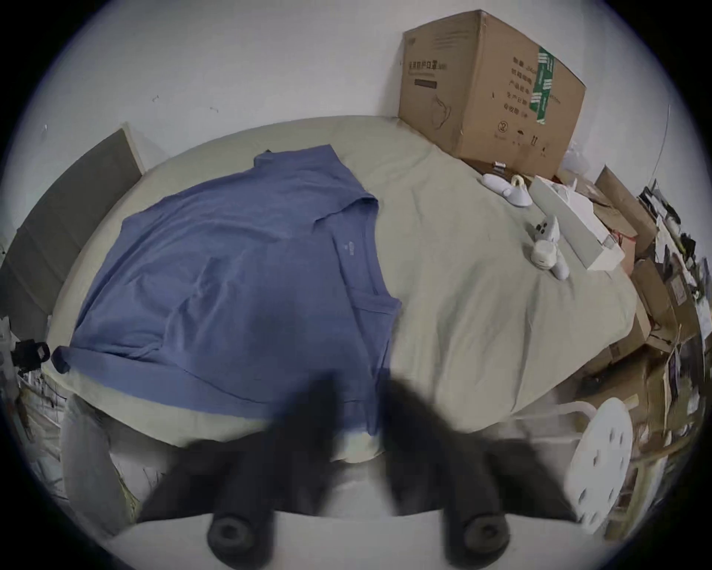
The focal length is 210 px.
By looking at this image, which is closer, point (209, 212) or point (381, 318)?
point (381, 318)

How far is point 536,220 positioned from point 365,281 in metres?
0.416

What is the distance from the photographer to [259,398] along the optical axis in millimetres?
149

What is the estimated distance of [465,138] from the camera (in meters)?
0.454

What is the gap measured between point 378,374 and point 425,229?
212 millimetres

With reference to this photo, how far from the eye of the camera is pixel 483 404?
0.153 meters

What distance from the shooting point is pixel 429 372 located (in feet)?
0.568

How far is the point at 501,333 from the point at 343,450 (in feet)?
0.644

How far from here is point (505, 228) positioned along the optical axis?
303 millimetres

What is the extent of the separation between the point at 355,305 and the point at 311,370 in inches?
3.03

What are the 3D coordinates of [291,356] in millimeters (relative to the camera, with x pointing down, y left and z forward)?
(62, 56, 172)

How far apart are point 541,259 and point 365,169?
368mm

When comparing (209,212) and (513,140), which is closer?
(209,212)

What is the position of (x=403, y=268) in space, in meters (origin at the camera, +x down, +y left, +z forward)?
(-0.020, -0.056, 0.243)

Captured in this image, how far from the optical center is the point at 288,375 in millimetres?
160

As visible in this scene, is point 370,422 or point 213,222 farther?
point 213,222

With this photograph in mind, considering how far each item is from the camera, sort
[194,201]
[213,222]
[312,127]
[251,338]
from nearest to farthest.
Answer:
[251,338], [213,222], [194,201], [312,127]

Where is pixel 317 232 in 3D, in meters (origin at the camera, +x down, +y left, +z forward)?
(-0.069, 0.050, 0.269)

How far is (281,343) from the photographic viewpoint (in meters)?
0.181

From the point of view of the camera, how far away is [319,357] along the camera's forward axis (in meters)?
0.170

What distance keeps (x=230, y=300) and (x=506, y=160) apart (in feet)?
2.688

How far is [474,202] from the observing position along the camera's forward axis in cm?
34.4

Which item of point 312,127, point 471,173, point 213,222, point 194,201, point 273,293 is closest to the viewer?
point 273,293
